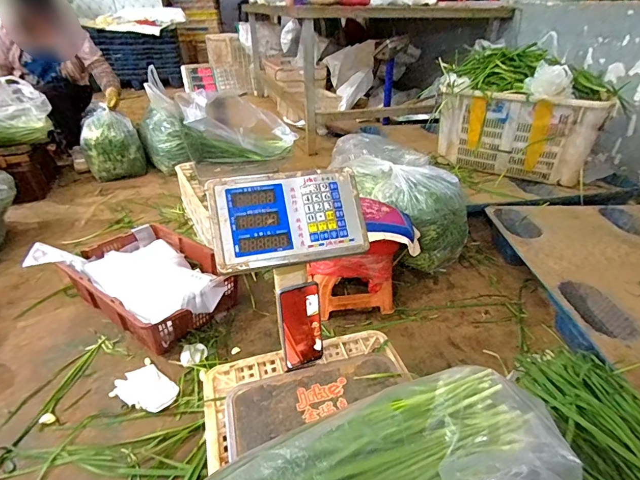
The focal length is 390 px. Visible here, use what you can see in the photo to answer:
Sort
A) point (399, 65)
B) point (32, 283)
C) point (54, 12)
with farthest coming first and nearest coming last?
point (399, 65) > point (54, 12) > point (32, 283)

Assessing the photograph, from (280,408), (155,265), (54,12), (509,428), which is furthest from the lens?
(54,12)

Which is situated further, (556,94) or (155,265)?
(556,94)

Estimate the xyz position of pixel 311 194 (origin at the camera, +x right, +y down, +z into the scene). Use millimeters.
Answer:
(-13, -72, 620)

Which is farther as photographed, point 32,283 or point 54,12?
point 54,12

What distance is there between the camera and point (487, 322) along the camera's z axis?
108.7 cm

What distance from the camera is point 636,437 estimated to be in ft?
1.694

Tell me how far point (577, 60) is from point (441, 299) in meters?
1.409

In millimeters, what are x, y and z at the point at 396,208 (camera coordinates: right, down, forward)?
(235, -95, 1178)

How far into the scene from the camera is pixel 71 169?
2.033m

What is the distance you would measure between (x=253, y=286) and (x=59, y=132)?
159.0 cm

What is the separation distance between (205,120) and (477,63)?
3.467 feet

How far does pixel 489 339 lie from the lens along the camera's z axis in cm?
103.4

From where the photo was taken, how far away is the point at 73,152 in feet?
6.897

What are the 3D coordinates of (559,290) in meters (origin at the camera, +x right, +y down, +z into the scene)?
(0.630, 0.134, 1.002)

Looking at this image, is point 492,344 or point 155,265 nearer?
point 492,344

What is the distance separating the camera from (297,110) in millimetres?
2502

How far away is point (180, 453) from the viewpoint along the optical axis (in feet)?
2.605

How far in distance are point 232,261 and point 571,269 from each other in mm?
967

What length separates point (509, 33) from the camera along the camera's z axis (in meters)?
1.990

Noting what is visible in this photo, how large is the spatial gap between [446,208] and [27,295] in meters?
1.302

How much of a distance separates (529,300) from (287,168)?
135.8 cm

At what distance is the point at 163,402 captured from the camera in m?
0.886
